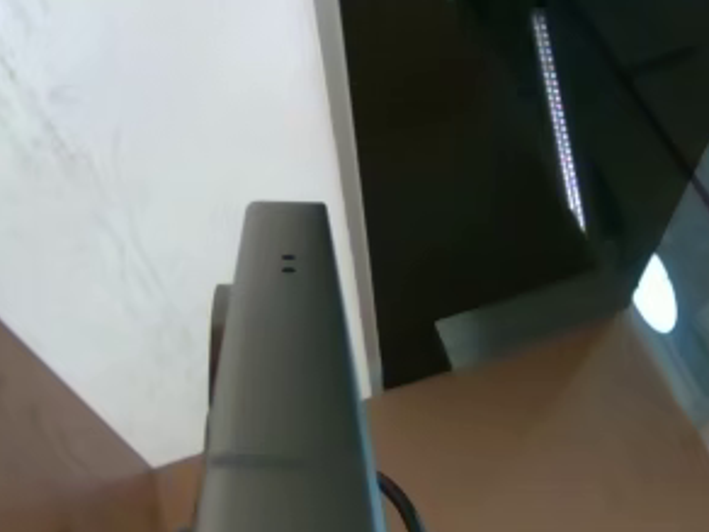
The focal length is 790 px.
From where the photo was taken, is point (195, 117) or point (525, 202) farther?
point (525, 202)

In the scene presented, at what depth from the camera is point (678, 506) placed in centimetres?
107.3

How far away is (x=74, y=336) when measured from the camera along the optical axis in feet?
2.692

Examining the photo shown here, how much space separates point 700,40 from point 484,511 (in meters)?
0.650

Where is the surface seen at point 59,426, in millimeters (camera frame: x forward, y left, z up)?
(830, 322, -175)

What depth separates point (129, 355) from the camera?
2.927 ft

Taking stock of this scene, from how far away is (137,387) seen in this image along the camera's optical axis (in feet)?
3.148

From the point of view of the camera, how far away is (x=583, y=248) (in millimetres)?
1055

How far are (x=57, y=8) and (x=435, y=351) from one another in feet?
2.554

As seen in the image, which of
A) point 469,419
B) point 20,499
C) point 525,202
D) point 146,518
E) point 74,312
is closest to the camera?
point 20,499

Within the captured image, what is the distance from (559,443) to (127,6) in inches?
34.21

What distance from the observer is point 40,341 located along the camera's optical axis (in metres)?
0.808

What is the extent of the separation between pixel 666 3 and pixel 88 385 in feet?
2.373

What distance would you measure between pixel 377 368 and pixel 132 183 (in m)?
0.572

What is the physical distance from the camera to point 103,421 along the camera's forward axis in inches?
39.46

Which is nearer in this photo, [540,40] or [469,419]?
[540,40]

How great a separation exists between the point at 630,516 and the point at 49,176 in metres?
0.861

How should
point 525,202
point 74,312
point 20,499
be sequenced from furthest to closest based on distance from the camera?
point 525,202, point 74,312, point 20,499

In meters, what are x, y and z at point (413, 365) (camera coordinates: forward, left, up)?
(1.171, -0.085, -0.147)

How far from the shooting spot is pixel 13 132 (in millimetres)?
569

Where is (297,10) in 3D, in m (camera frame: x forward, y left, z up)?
(0.565, 0.042, 0.181)

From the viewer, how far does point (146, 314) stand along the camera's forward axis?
0.830m

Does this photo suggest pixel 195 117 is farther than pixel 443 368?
No
